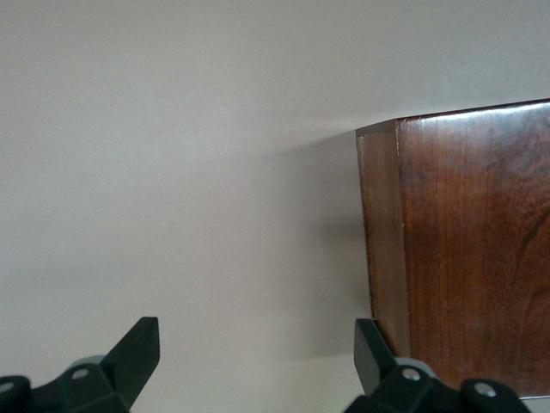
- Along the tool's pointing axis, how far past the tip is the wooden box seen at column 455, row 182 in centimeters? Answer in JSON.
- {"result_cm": 20}
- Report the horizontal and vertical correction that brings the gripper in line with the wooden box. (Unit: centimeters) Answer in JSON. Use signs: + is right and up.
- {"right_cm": 20, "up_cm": 7}
